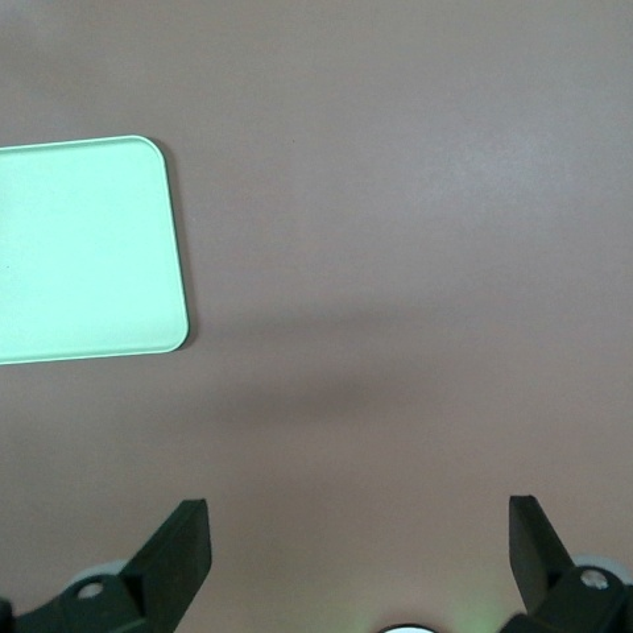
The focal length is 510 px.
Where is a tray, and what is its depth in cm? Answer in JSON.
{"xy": [75, 277], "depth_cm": 63.8}
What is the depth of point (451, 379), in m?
0.646
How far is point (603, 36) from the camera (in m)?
0.570
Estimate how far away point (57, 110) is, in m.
0.610
